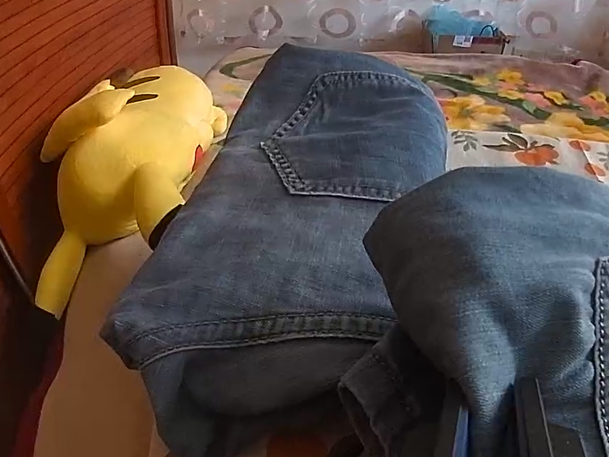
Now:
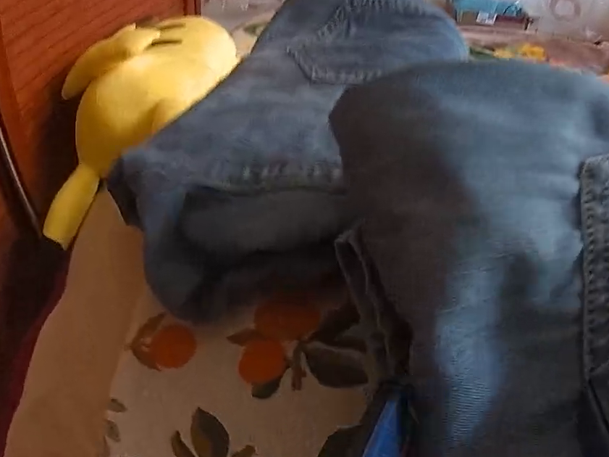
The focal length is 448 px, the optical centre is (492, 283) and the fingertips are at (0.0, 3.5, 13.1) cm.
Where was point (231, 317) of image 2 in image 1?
[244, 455]
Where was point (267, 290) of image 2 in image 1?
[274, 429]
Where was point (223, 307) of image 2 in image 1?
[235, 451]
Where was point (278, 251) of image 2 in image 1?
[279, 408]
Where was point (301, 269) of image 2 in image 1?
[302, 415]
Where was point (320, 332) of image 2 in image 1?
out of view
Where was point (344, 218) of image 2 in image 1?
[341, 366]
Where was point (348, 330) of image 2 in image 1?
out of view
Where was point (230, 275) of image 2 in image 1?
[237, 427]
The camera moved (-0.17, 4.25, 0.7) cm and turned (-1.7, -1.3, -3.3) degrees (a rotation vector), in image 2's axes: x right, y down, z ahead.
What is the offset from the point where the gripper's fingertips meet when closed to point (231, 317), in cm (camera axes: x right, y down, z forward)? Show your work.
Same point in image 1: (244, 455)
Lens distortion: too large to triangulate
Estimated depth ≈ 13.6 cm
Right of the camera ≈ -9.1 cm
Down from the camera ≈ 1.2 cm
From the fingertips = (right, down, depth) - fingertips = (-9.1, 1.2, 13.6) - (0.0, 3.5, 13.1) = (-9.1, -2.3, 0.5) cm
Between the fingers? no
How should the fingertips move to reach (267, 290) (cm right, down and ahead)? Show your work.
Same point in image 1: (274, 429)
Lens distortion: too large to triangulate
Estimated depth ≈ 14.5 cm
Right of the camera ≈ -8.0 cm
Down from the camera ≈ 0.2 cm
From the fingertips = (right, down, depth) - fingertips = (-8.0, 0.2, 14.5) - (0.0, 3.5, 13.1) = (-8.0, -3.3, 1.4) cm
Between the fingers? no
